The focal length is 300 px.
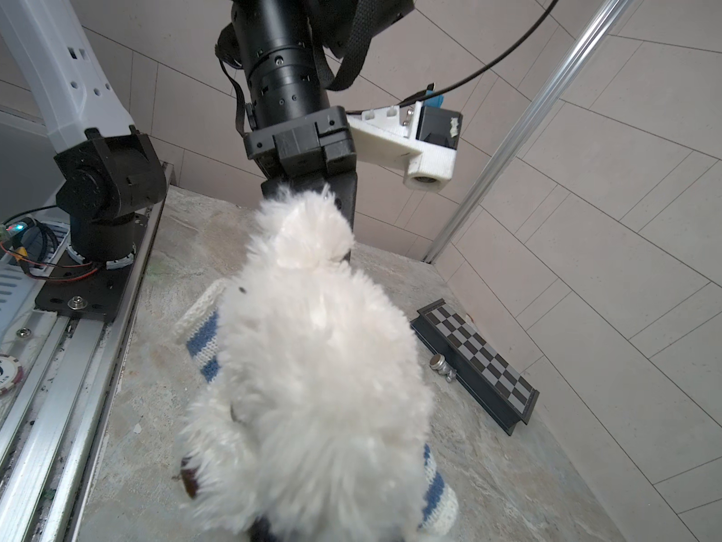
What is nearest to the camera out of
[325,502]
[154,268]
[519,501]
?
[325,502]

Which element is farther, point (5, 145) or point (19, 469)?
point (5, 145)

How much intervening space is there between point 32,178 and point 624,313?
0.967 metres

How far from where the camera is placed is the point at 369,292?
8.3 cm

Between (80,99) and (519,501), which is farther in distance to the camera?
(519,501)

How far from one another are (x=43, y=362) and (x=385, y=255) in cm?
67.1

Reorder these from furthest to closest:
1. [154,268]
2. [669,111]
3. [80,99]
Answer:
[669,111] > [154,268] > [80,99]

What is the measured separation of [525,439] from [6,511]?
0.655 metres

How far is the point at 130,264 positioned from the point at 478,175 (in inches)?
32.33

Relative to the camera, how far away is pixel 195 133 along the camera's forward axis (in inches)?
23.37

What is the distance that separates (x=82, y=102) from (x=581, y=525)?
78.8 centimetres

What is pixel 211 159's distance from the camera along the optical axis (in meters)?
0.629

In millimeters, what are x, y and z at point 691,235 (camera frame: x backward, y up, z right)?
(-545, 50, 521)

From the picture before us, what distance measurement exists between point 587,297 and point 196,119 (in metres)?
0.826

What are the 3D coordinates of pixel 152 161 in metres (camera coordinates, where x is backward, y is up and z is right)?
(-0.322, 0.112, -0.230)

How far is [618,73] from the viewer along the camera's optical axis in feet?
2.247

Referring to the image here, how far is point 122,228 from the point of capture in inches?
13.30

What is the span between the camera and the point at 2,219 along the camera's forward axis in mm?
329

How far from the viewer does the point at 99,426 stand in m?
0.242

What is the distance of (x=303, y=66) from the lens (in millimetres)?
211

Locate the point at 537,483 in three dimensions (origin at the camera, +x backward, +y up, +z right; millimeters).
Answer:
(-479, -307, 270)

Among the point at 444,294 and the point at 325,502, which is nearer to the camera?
the point at 325,502

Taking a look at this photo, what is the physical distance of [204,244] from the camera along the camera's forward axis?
48.5 cm
